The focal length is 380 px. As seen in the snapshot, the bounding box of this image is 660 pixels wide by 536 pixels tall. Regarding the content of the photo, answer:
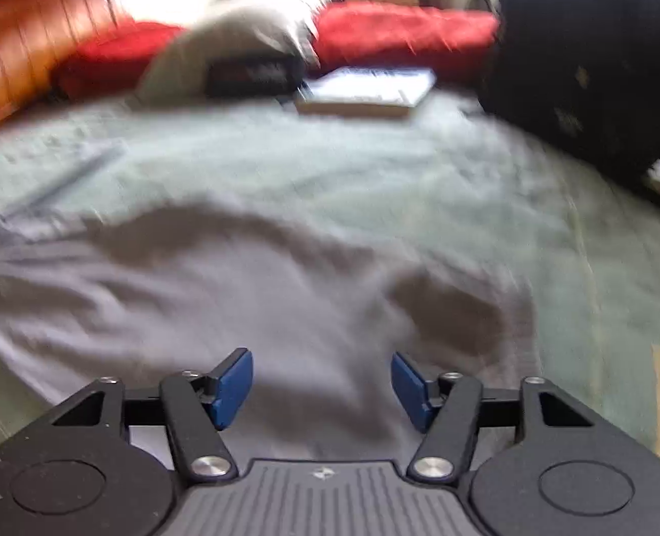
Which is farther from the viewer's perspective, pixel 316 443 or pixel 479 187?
pixel 479 187

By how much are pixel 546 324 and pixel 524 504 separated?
0.668 ft

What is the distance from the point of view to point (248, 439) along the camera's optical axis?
168 millimetres

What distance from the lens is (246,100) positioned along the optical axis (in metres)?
0.642

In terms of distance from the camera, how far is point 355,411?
0.175m

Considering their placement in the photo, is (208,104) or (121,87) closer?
(208,104)

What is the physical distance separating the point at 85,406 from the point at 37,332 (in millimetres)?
213

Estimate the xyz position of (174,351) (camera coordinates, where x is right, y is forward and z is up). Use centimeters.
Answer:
(-9.1, 20.3, -4.9)

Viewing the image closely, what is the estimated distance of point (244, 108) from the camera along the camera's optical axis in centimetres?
60.0

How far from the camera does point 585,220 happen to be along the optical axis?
30.9 cm

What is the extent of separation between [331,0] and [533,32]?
87.0 centimetres

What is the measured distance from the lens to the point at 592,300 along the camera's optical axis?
23.0 centimetres

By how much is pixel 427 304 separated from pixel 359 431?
8.0 centimetres

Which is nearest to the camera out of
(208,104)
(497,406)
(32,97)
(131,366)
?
(497,406)

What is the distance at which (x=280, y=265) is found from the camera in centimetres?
25.5

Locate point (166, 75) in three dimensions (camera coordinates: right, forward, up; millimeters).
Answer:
(-366, 709, 436)

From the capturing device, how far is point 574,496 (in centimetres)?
4.4

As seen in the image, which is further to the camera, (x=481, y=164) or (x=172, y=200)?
(x=481, y=164)

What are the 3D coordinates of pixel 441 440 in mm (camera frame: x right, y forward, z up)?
(21, 65, -33)

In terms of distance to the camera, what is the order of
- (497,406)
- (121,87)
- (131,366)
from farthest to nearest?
(121,87)
(131,366)
(497,406)

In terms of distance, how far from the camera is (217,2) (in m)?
2.072

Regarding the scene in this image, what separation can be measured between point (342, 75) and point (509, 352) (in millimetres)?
658

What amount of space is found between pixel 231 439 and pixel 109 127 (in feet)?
2.279
